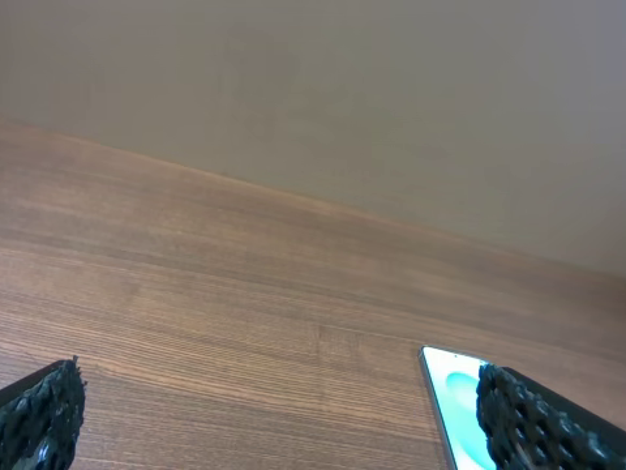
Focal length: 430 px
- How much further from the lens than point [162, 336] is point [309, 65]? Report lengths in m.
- Around 0.220 m.
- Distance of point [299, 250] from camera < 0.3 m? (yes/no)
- No.
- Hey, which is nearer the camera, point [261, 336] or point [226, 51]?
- Point [261, 336].
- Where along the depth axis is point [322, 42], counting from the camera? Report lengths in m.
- Around 0.528 m.
